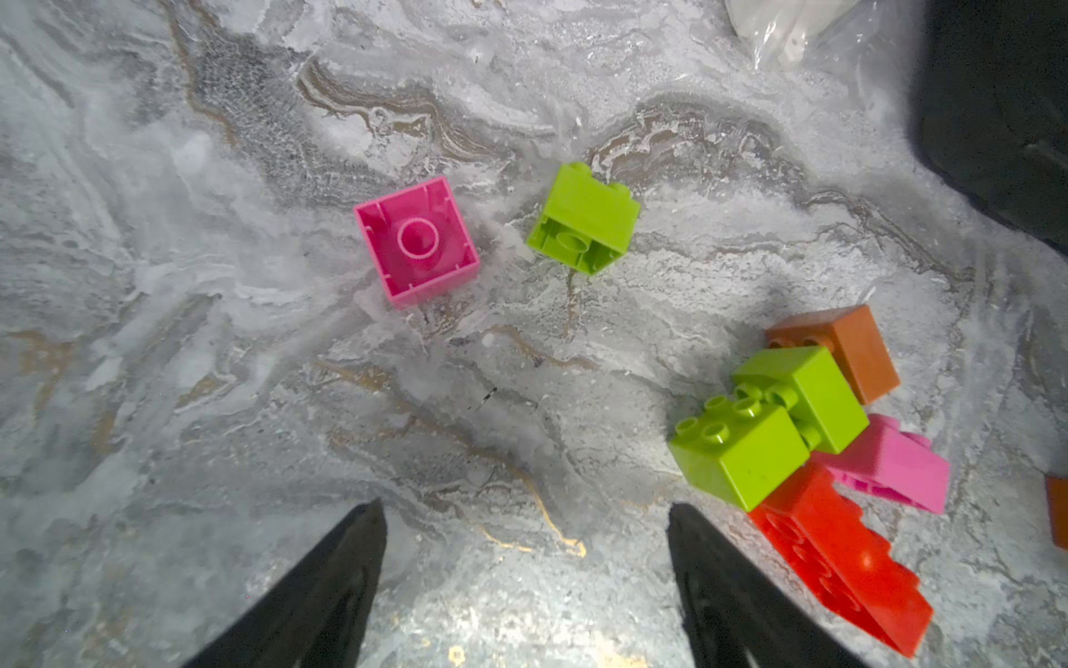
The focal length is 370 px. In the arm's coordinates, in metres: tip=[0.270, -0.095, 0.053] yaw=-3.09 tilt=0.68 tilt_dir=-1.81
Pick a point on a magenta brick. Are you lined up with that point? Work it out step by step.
Magenta brick: at (424, 254)
Spot straight below the gripper: (499, 483)
Error right in the picture ≈ -0.029 m
Error up in the picture ≈ 0.076 m
Picture right, in the arm's axes = (cos(yaw), sin(yaw)) = (cos(-3.09), sin(-3.09)) = (-0.999, -0.052)
Picture up, in the arm's axes = (-sin(yaw), cos(yaw)) = (0.052, -0.999)
Move = error right × picture right + error up × picture up = -0.029 × (-0.999, -0.052) + 0.076 × (0.052, -0.999) = (0.033, -0.074) m
New position = tip + move = (0.270, -0.095) + (0.033, -0.074) = (0.303, -0.169) m
Length of the move = √(0.033² + (-0.074)²) = 0.081 m
Lined up (within 0.02 m)? 0.081 ≥ 0.02, so no
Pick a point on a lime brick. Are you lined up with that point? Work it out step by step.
Lime brick: at (795, 379)
Spot straight below the gripper: (499, 483)
Error right in the picture ≈ 0.101 m
Error up in the picture ≈ 0.035 m
Picture right, in the arm's axes = (cos(yaw), sin(yaw)) = (cos(-3.09), sin(-3.09)) = (-0.999, -0.052)
Picture up, in the arm's axes = (-sin(yaw), cos(yaw)) = (0.052, -0.999)
Move = error right × picture right + error up × picture up = 0.101 × (-0.999, -0.052) + 0.035 × (0.052, -0.999) = (-0.099, -0.040) m
New position = tip + move = (0.270, -0.095) + (-0.099, -0.040) = (0.171, -0.135) m
Length of the move = √((-0.099)² + (-0.040)²) = 0.107 m
Lined up (within 0.02 m)? 0.107 ≥ 0.02, so no
